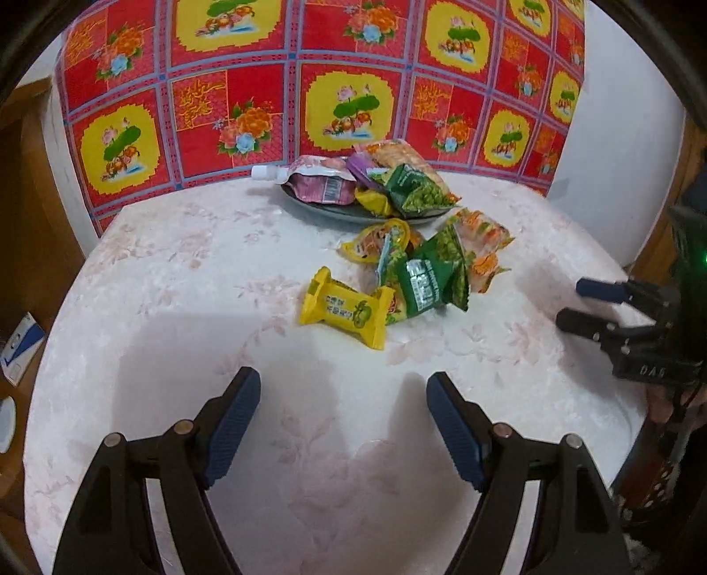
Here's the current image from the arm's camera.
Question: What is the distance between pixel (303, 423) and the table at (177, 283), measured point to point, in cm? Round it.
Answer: Looks like 13 centimetres.

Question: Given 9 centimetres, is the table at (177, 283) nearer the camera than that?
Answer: No

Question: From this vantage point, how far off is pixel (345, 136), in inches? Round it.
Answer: Depth: 12 inches.

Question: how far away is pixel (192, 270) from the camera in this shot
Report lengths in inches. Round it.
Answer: Roughly 7 inches.

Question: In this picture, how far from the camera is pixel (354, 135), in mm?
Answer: 299 millimetres from the camera.

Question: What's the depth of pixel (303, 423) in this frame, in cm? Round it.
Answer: The camera is 11 centimetres from pixel (303, 423).

